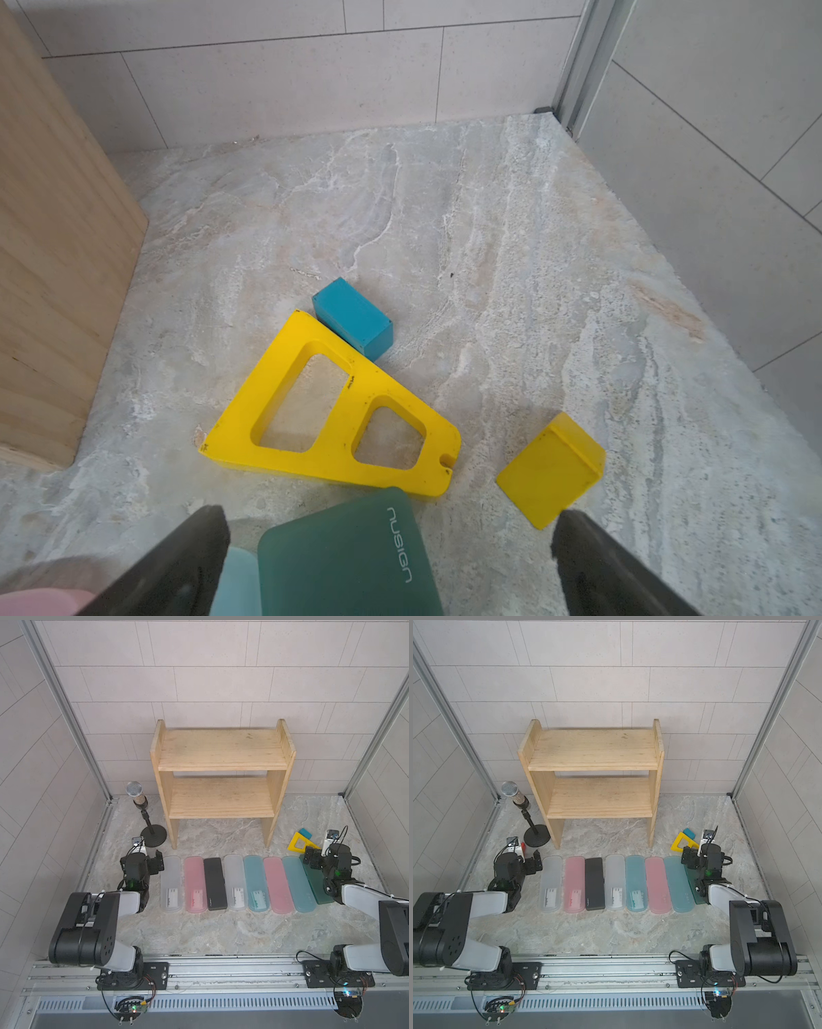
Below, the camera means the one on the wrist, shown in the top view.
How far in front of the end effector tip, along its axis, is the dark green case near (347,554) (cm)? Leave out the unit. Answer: 3.0
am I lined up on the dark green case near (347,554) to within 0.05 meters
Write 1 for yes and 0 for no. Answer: 0
